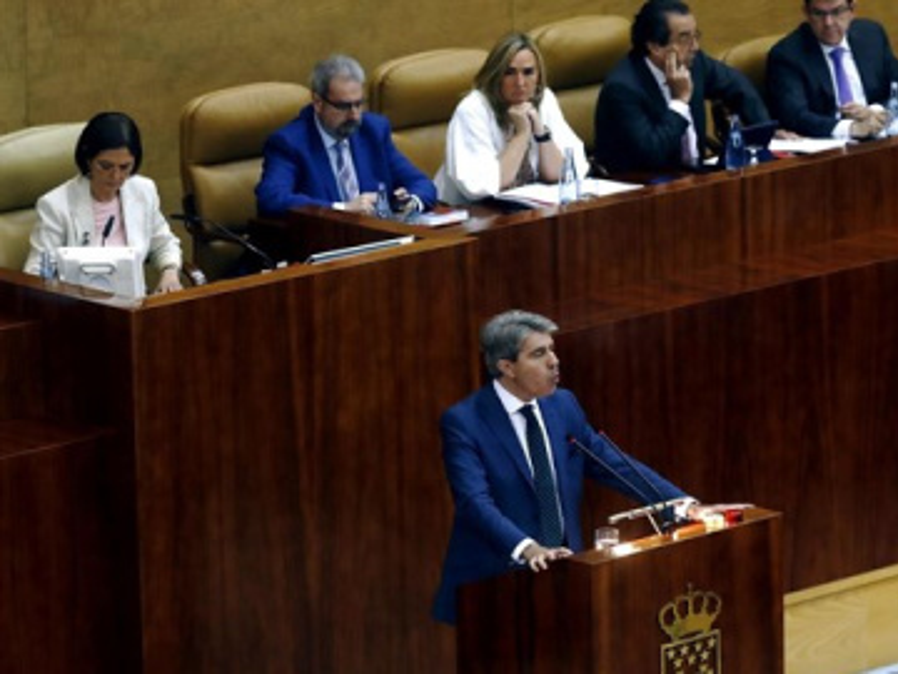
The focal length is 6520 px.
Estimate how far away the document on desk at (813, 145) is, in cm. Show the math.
Edges: (768, 147), (847, 145)
Physical size across the line of sight ≈ 20.6 cm
Size in pixels = sqrt((847 - 768)^2 + (147 - 145)^2) = 79 px
Distance = focal length * physical size / size in pixels = 6520 * 20.6 / 79 = 1700.2 cm
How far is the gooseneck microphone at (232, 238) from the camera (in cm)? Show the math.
Edges: (179, 212), (278, 264)
Physical size across the line of sight ≈ 28.0 cm
Size in pixels = sqrt((278 - 179)^2 + (264 - 212)^2) = 112 px
Distance = focal length * physical size / size in pixels = 6520 * 28.0 / 112 = 1630.0 cm
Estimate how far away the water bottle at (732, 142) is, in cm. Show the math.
Edges: (733, 115), (733, 169)
Physical size across the line of sight ≈ 13.9 cm
Size in pixels = 169 - 115 = 54 px
Distance = focal length * physical size / size in pixels = 6520 * 13.9 / 54 = 1678.3 cm
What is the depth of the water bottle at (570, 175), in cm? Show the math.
Edges: (569, 148), (568, 203)
Physical size across the line of sight ≈ 13.5 cm
Size in pixels = sqrt((569 - 568)^2 + (203 - 148)^2) = 55 px
Distance = focal length * physical size / size in pixels = 6520 * 13.5 / 55 = 1600.4 cm
